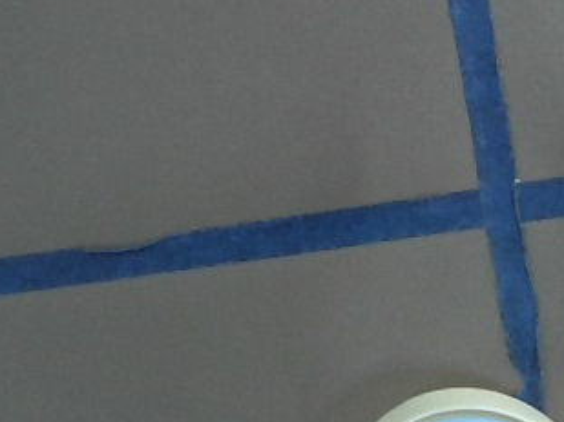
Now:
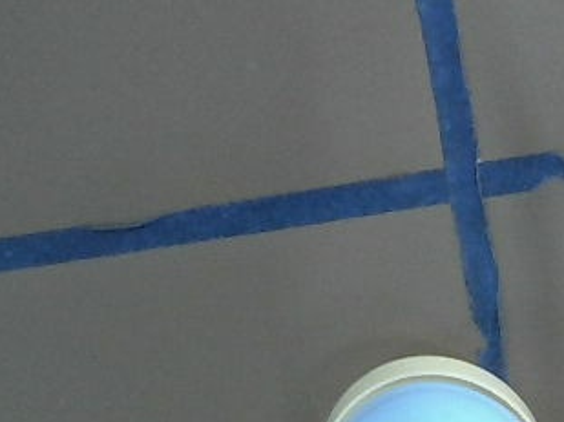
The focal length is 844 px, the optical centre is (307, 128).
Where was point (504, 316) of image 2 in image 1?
[544, 356]
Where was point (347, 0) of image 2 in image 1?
[373, 3]
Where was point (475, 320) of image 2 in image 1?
[511, 358]
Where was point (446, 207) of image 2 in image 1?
[480, 231]
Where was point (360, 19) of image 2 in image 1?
[387, 23]
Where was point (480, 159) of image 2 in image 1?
[519, 180]
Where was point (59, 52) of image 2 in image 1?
[55, 55]
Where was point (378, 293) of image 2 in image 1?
[404, 327]
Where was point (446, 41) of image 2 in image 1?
[481, 48]
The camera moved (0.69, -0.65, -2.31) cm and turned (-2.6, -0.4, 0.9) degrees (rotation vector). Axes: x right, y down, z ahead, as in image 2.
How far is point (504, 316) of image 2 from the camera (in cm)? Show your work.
In image 1: (544, 356)
Lens distortion: small
Without the rotation = (544, 356) rotated by (2.6, 0.4, -0.9) degrees = (551, 312)
Parallax in x = 551 − 504 = 47 px
Pixels from centre = 551 − 307 = 244 px
Depth = (focal length × move right − pixels from centre × move ahead) ÷ parallax = (844 × 0.69 − 244 × (-2.31)) ÷ 47 = (582.36 − (-563.64)) ÷ 47 = 1146 ÷ 47 = 24.4 cm
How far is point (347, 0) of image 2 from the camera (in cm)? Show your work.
In image 1: (373, 3)
Lens distortion: small
Without the rotation = (373, 3) rotated by (2.6, 0.4, -0.9) degrees = (377, -38)
Parallax in y = -38 − 0 = -38 px
Pixels from centre = -38 − 128 = -166 px
Depth = (focal length × move down − pixels from centre × move ahead) ÷ parallax = (844 × (-0.65) − (-166) × (-2.31)) ÷ (-38) = (-548.6 − 383.46) ÷ (-38) = -932.06 ÷ (-38) = 24.5 cm
